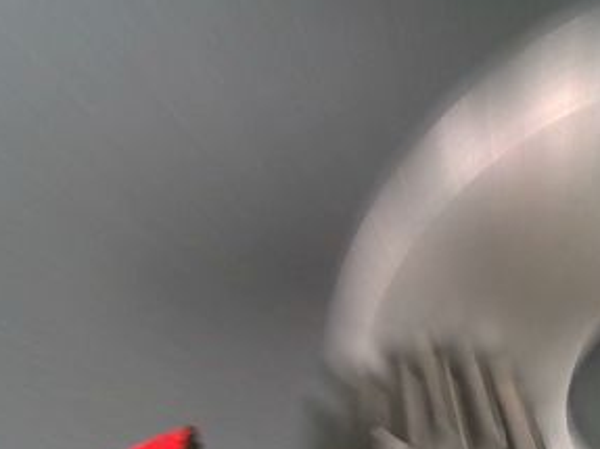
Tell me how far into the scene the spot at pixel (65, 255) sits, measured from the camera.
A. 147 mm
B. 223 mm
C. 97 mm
A
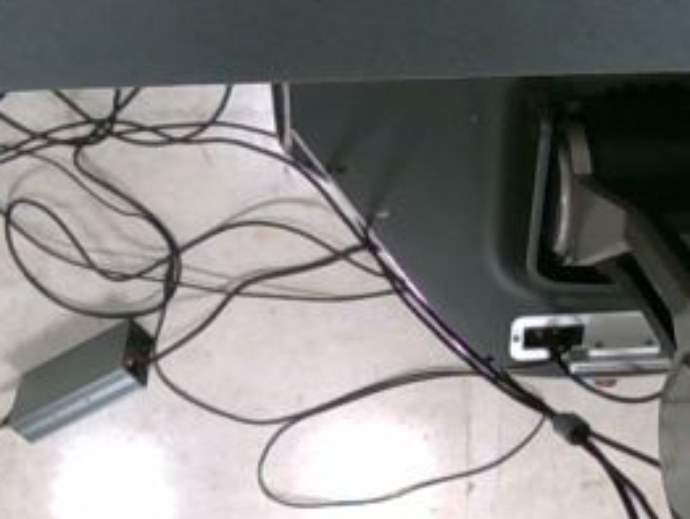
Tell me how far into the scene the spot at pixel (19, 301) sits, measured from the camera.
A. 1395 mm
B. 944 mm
A
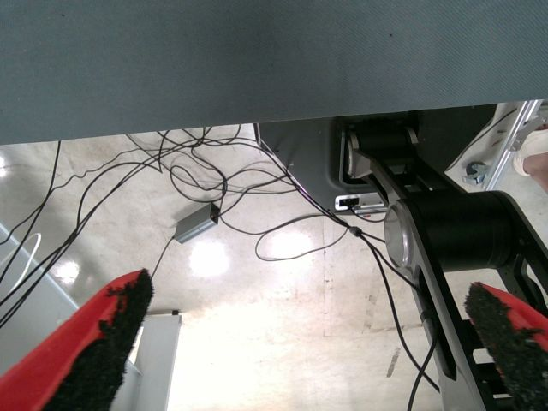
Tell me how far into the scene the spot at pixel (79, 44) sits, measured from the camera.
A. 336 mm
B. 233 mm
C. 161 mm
C
